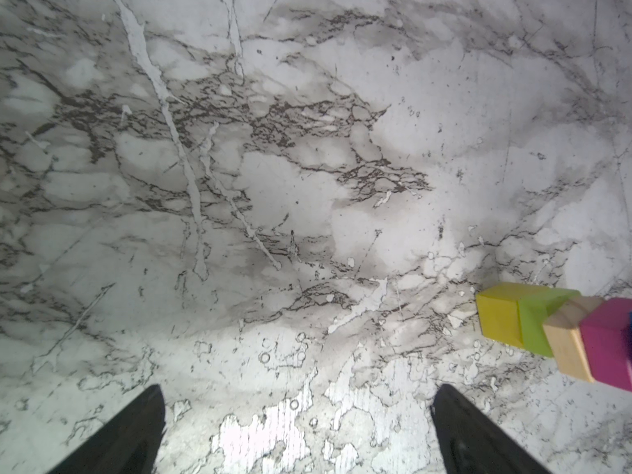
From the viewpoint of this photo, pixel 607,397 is 25 cm away.
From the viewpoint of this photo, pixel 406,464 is 18 cm away.
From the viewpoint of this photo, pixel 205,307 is 14 cm away.
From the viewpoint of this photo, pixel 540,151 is 23 cm away.
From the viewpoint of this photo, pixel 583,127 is 25 cm away.
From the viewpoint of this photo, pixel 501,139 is 22 cm away.
